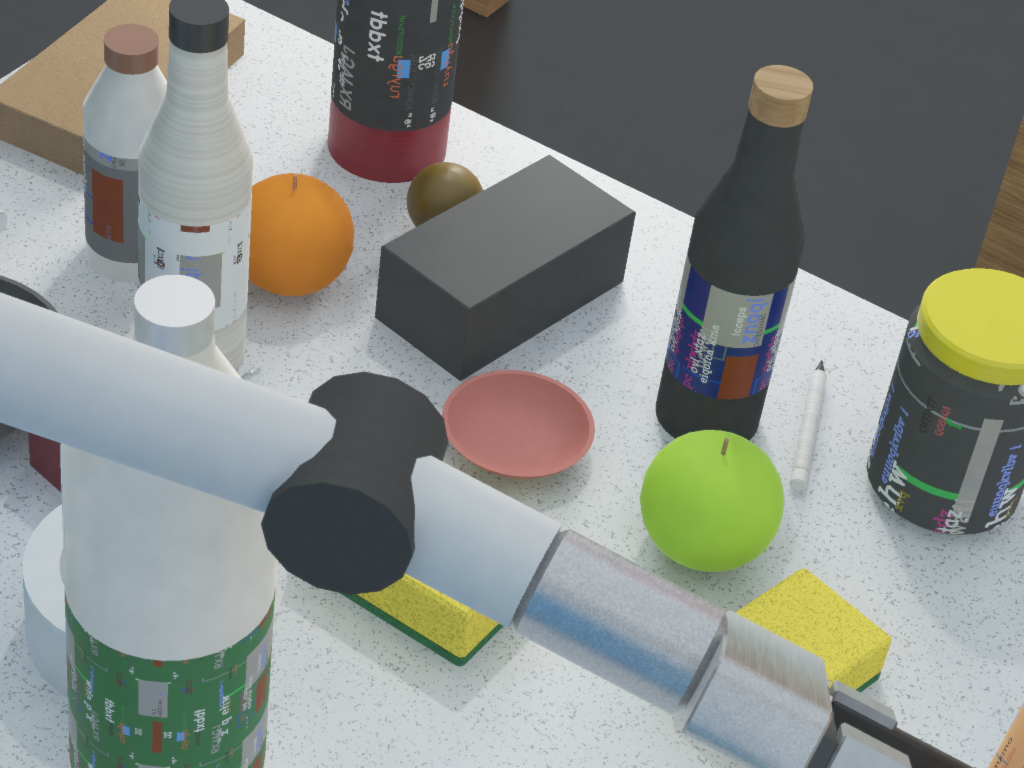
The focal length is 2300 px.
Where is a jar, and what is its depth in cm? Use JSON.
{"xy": [956, 407], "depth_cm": 119.6}
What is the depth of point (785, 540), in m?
1.244
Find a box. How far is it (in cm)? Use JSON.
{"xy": [503, 266], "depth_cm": 130.1}
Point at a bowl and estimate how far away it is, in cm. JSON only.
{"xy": [518, 424], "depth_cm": 128.2}
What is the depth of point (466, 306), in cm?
127.3
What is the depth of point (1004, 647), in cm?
120.4
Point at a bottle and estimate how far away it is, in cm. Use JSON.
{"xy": [164, 592], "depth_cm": 90.8}
